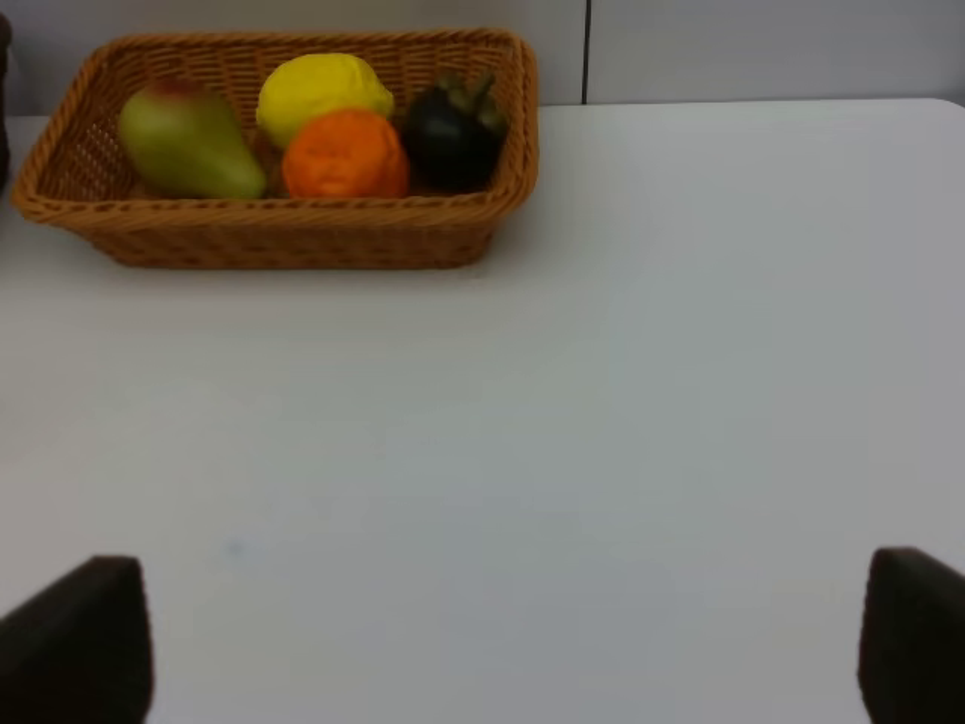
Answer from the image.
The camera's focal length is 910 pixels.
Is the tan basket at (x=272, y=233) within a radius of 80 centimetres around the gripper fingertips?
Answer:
Yes.
